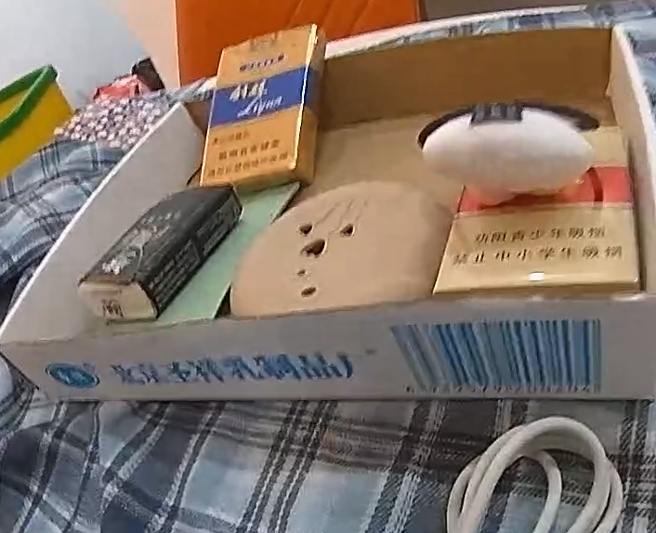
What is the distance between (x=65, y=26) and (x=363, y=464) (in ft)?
10.957

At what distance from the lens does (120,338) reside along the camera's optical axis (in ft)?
0.554

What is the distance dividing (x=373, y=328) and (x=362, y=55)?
0.625ft

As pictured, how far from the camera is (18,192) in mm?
407

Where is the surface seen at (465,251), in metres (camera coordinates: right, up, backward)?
(0.039, 0.005, -0.161)

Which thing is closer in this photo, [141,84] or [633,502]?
[633,502]

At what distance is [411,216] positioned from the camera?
0.189 m

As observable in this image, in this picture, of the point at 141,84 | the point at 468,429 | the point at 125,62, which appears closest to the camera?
the point at 468,429

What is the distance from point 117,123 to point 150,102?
0.036m

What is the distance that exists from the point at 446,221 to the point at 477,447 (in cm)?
7.4

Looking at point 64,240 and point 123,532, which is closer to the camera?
point 123,532

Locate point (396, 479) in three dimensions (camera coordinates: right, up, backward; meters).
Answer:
(0.018, -0.057, -0.146)

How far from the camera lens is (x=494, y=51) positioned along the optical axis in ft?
0.836

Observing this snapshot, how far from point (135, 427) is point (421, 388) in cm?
11.2

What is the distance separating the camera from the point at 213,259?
0.233 meters

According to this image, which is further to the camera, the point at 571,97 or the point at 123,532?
the point at 571,97

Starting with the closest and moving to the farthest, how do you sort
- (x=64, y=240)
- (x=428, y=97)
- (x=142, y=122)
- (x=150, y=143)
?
(x=64, y=240)
(x=428, y=97)
(x=150, y=143)
(x=142, y=122)

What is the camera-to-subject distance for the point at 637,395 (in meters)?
0.126

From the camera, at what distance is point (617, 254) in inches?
5.39

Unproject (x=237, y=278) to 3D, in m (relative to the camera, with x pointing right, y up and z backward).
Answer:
(-0.033, -0.003, -0.207)

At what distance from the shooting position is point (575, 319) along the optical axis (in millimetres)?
114

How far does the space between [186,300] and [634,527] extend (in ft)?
0.564

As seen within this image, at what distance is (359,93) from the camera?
292 mm
